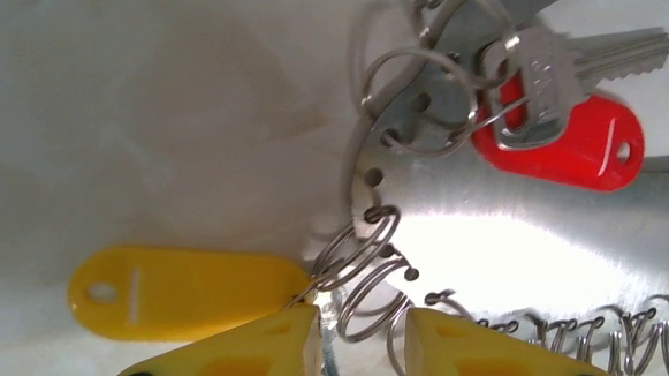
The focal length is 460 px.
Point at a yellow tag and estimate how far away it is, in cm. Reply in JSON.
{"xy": [131, 292], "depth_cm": 9.2}
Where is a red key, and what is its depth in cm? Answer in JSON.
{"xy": [597, 156], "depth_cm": 10.8}
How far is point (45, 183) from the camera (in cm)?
8.2
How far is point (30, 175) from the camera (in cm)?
8.1
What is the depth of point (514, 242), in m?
0.115
